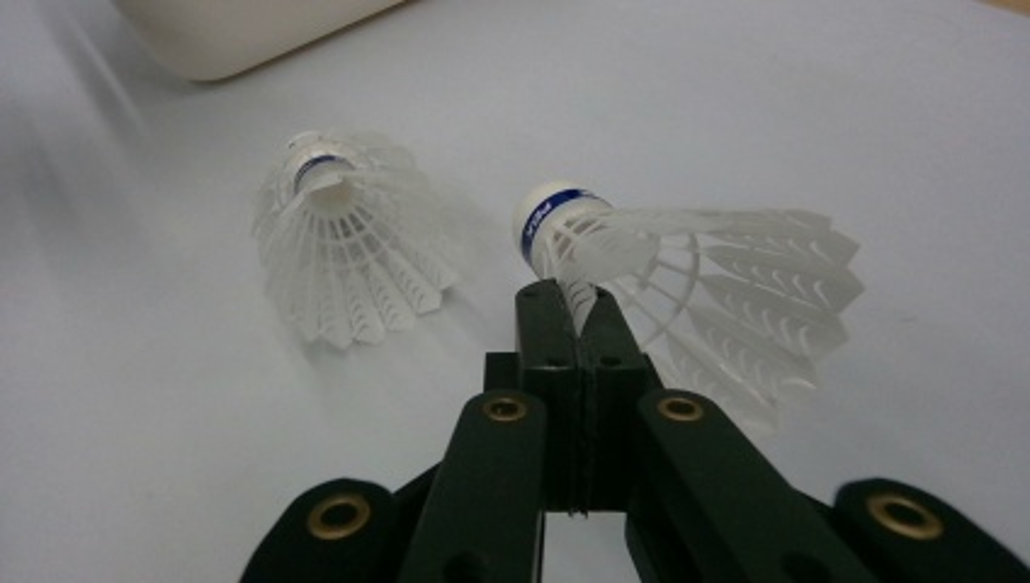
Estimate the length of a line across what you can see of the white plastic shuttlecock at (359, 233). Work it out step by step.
Real size ≈ 7.5 cm
Edges: (260, 258), (444, 212)
Size in pixels = sqrt((444 - 260)^2 + (258 - 212)^2) = 190 px
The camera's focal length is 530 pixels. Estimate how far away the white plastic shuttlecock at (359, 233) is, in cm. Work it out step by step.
Distance = focal length * real size / size in pixels = 530 * 7.5 / 190 = 20.9 cm
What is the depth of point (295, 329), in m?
0.196
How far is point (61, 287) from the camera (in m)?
0.217
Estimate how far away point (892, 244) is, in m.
0.199
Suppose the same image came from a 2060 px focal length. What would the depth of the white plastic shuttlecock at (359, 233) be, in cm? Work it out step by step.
Distance = focal length * real size / size in pixels = 2060 * 7.5 / 190 = 81.3 cm
